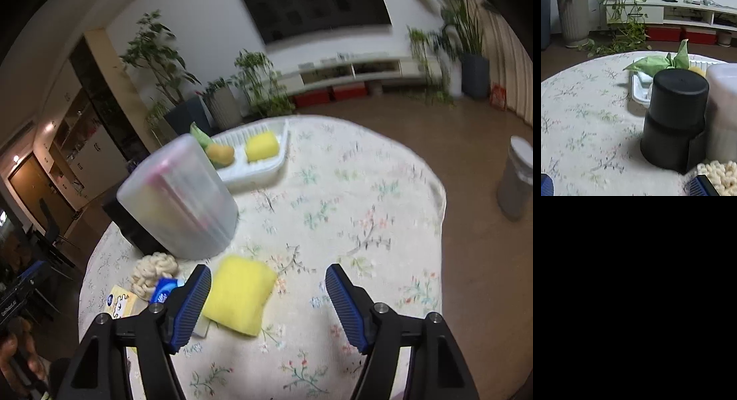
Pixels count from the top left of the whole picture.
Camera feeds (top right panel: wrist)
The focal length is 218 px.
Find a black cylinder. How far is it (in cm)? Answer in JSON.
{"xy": [675, 121], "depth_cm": 24.4}
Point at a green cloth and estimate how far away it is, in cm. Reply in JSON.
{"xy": [657, 61], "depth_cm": 41.1}
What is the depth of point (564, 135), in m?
0.336
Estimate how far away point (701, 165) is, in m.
0.258
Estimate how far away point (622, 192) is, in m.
0.256
